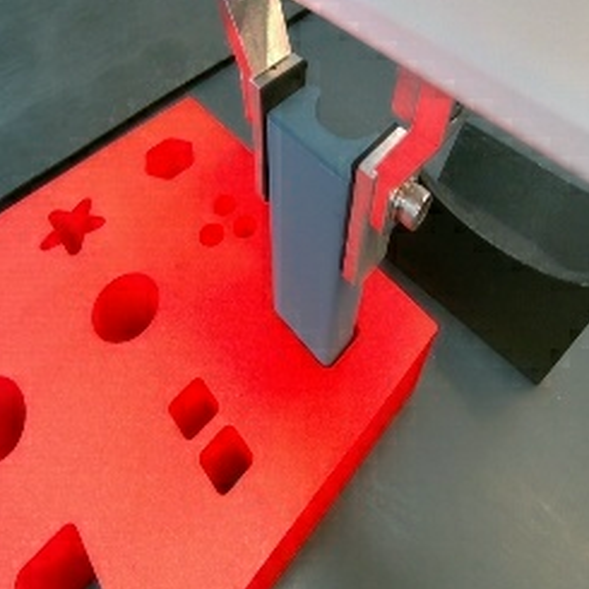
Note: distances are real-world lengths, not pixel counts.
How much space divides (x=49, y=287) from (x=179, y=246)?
0.238 ft

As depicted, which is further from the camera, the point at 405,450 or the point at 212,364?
the point at 405,450

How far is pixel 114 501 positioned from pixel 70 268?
0.11 meters

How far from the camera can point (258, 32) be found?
0.12 metres

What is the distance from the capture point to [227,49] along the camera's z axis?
1.329ft

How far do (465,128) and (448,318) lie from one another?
0.12 metres

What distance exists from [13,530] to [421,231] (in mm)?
238

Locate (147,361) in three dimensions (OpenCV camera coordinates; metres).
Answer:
(-0.072, 0.025, 0.184)

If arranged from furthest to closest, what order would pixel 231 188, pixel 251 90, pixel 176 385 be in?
pixel 231 188, pixel 176 385, pixel 251 90

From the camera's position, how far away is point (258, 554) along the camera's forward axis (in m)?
0.14

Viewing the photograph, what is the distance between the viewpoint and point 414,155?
0.10 m

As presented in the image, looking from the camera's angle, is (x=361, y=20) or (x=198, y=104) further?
(x=198, y=104)

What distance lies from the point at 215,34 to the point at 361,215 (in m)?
0.35

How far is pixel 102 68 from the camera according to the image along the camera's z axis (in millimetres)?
340

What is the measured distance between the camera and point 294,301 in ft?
0.54

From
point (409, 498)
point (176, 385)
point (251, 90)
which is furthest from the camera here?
point (409, 498)

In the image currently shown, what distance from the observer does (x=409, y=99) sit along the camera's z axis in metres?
0.10

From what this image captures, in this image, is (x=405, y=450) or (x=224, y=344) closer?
(x=224, y=344)

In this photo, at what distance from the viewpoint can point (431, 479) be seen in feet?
0.67

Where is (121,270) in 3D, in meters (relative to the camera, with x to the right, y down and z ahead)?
(-0.098, -0.010, 0.212)

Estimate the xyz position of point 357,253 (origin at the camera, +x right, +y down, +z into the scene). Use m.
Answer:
(0.020, -0.010, 0.123)

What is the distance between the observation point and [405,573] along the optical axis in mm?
183

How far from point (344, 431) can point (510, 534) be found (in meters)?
0.10
